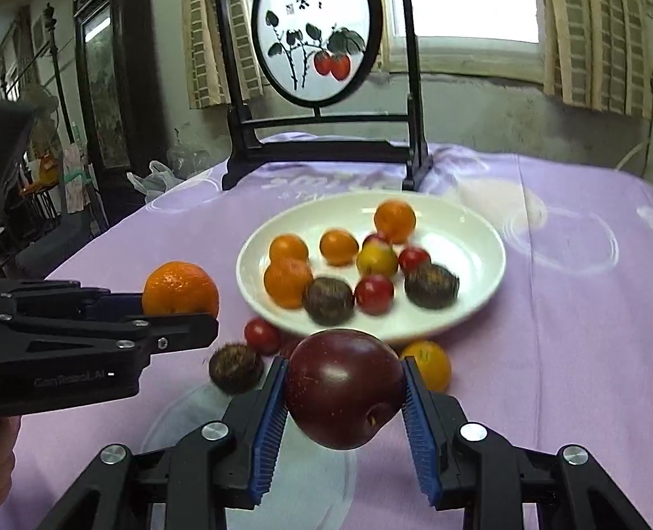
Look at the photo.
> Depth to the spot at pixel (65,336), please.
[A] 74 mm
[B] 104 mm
[B] 104 mm
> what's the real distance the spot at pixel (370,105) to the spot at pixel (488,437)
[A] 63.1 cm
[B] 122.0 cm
[B] 122.0 cm
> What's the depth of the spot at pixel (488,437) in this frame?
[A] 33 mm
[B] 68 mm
[B] 68 mm
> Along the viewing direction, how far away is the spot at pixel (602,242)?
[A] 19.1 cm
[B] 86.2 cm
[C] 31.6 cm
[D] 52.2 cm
[C] 31.6 cm
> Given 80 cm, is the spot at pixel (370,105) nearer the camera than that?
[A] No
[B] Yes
[A] No
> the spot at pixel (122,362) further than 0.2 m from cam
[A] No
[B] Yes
[A] No
